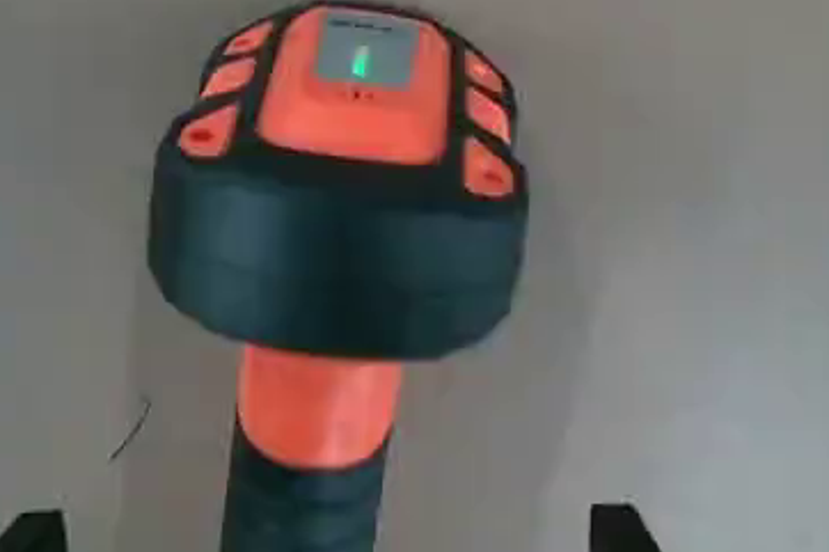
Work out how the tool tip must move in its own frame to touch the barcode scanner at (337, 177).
right 0.0 inches, up 2.4 inches and back 0.2 inches
